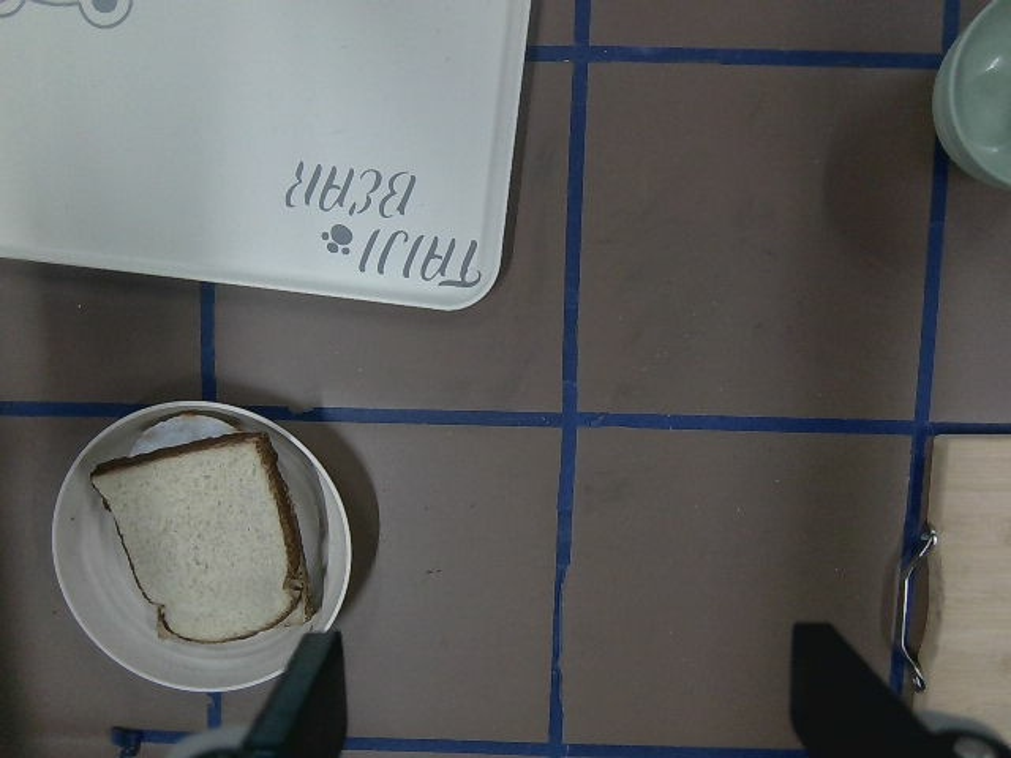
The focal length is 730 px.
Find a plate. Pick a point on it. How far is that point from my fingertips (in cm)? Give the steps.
Where the fingertips would meet: at (562, 643), depth ≈ 16.0 cm
Plate: at (111, 608), depth ≈ 50.7 cm
Forward = object depth − fingertip depth = 50.7 − 16.0 = 34.7 cm
Right of the fingertips ≈ -28.7 cm
Down from the fingertips ≈ 10.2 cm
Straight-line distance = √(forward² + right² + down²) = √(34.7² + (-28.7)² + 10.2²) = 46.2 cm
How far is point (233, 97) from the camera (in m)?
0.477
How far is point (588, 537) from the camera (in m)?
0.508
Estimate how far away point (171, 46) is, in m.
0.474
